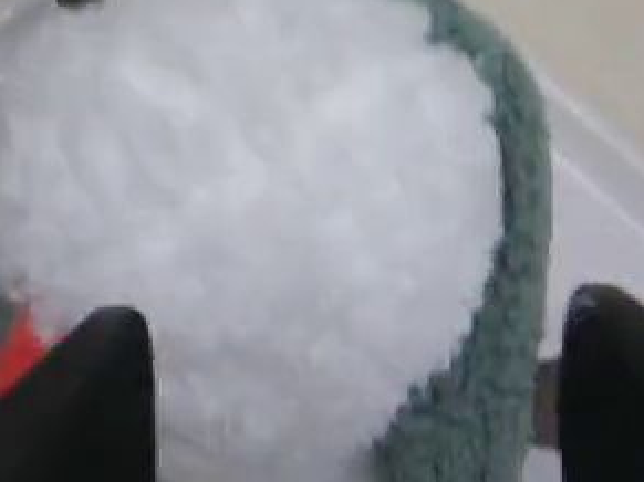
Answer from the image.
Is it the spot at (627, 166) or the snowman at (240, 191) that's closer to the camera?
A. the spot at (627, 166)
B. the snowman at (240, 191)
B
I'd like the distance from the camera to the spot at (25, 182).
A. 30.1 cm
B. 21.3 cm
B
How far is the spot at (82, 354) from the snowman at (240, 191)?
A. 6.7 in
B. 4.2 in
B
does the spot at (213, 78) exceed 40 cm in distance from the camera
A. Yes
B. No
B
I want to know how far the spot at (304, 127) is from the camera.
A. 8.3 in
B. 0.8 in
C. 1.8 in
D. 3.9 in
A
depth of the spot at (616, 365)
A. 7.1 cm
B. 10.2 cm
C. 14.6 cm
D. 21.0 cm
B
